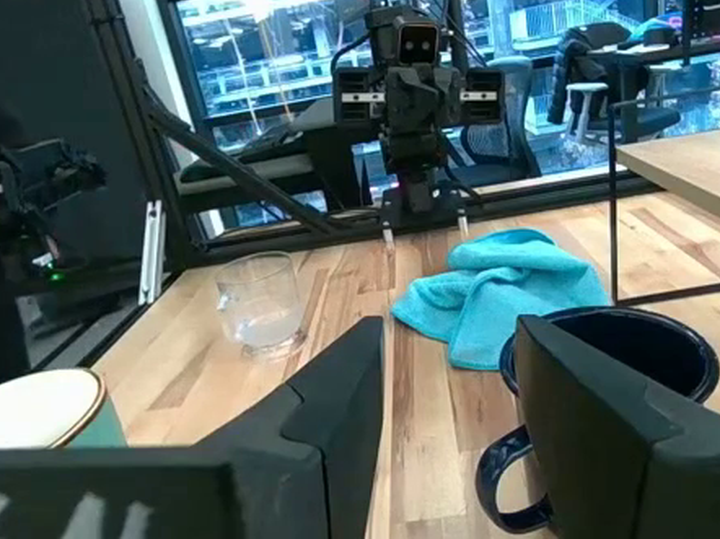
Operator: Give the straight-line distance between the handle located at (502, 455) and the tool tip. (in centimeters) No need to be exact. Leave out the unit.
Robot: 16
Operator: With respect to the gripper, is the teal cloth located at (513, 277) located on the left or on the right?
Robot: right
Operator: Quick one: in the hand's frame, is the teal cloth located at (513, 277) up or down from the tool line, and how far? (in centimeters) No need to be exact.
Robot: down by 16
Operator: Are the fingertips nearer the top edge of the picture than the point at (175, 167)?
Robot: no
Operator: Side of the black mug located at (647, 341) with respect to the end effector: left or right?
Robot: right
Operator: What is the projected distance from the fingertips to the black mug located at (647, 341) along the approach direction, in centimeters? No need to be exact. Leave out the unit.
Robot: 16
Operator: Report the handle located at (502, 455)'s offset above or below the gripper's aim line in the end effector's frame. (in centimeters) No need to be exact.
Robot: down by 12
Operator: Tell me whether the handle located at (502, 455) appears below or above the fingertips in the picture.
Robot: below
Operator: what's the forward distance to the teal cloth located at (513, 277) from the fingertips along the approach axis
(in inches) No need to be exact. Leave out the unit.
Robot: 15
